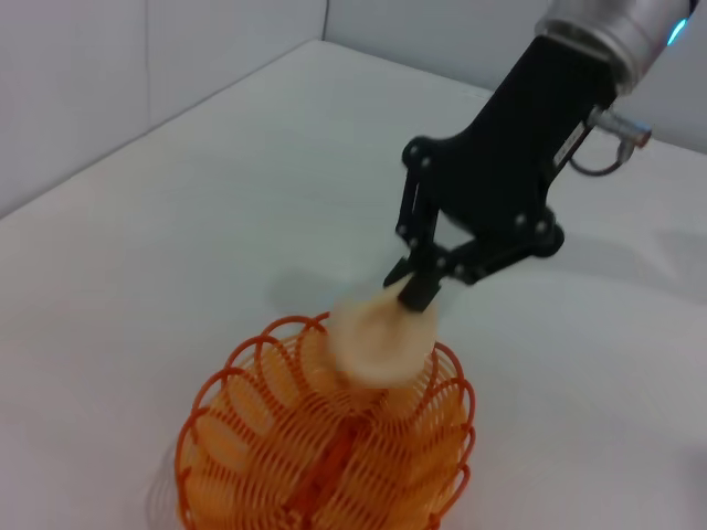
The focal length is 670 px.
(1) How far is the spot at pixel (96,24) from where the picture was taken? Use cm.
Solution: 51.6 centimetres
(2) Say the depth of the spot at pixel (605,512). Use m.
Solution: 0.383 metres
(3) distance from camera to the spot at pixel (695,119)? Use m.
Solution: 0.829 metres
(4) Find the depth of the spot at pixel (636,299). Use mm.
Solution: 560 millimetres
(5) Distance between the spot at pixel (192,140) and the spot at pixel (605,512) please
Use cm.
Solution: 46.7 centimetres
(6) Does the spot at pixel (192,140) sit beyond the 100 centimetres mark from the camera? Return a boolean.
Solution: False
